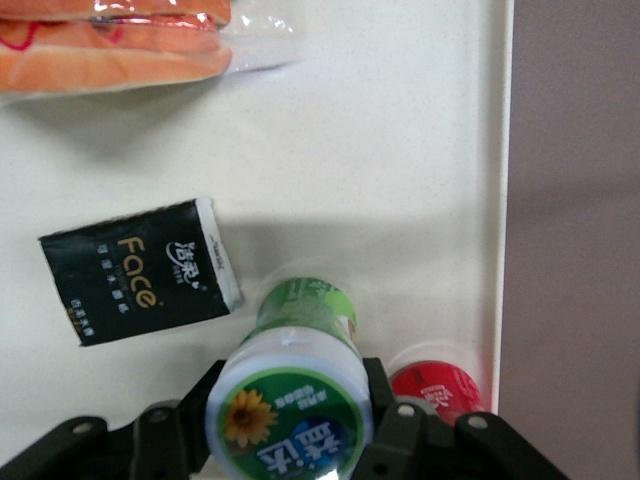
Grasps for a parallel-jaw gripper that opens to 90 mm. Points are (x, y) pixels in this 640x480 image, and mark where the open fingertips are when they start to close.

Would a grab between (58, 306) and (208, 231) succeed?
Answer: No

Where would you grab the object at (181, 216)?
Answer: [[129, 190], [184, 332]]

